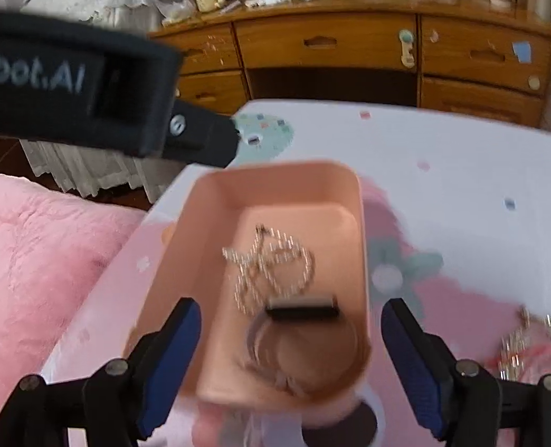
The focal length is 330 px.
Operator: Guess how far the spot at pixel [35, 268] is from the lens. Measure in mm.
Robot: roughly 486 mm
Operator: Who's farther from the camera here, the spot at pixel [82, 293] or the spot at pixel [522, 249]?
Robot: the spot at pixel [82, 293]
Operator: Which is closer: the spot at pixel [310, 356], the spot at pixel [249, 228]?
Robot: the spot at pixel [310, 356]
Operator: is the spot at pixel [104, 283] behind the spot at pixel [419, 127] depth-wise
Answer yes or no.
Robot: no
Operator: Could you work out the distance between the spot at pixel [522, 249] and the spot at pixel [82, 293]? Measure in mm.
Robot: roughly 576 mm
